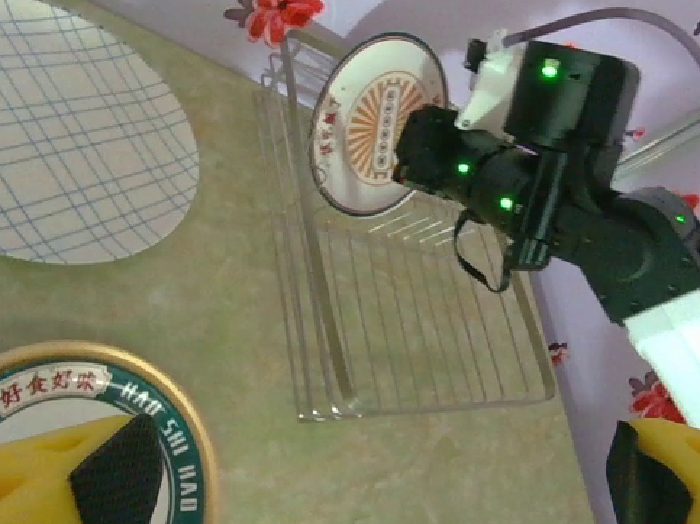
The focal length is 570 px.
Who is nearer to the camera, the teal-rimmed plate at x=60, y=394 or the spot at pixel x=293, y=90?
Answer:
The teal-rimmed plate at x=60, y=394 sits closer.
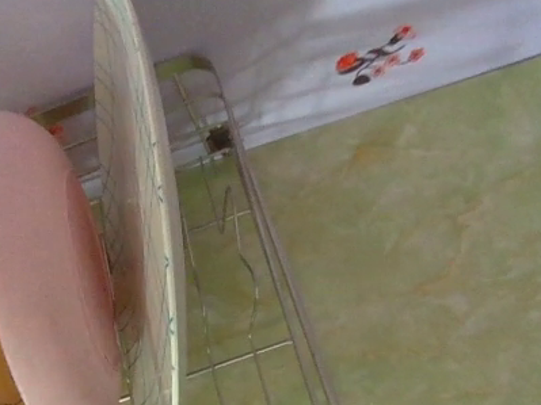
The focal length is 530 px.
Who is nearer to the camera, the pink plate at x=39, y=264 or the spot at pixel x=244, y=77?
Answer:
The pink plate at x=39, y=264 sits closer.
